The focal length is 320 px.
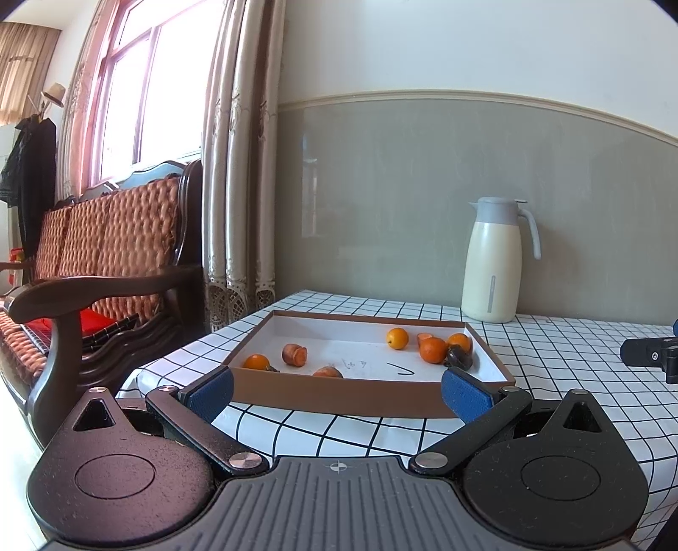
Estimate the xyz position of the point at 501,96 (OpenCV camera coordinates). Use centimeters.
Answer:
(42.3, -51.2, 63.1)

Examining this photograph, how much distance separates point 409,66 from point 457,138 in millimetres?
260

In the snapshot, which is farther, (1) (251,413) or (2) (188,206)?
(2) (188,206)

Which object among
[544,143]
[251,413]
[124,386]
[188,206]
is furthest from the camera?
[188,206]

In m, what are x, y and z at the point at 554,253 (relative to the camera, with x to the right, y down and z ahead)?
(0.545, -0.099, 0.666)

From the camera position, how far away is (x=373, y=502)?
49 mm

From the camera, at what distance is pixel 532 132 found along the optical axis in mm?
625

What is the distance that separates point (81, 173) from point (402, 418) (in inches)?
81.49

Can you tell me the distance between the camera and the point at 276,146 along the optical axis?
867 mm

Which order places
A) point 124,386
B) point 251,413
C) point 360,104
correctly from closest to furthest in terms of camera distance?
point 251,413 < point 124,386 < point 360,104

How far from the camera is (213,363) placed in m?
0.425

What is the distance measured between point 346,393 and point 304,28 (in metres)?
1.079

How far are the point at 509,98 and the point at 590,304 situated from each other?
1.901ft

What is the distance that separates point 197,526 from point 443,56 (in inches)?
38.79

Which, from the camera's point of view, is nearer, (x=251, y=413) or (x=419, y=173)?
(x=251, y=413)

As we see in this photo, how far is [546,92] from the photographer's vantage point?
58.5 centimetres

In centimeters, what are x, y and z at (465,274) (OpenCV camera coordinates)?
(29.2, -4.1, 69.4)

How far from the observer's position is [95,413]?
0.072 metres

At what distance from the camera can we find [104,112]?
1.343 m

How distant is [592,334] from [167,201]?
1215 mm

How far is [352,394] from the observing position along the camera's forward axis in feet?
1.047

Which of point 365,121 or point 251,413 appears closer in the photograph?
point 251,413

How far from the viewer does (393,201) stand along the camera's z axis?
0.789 meters
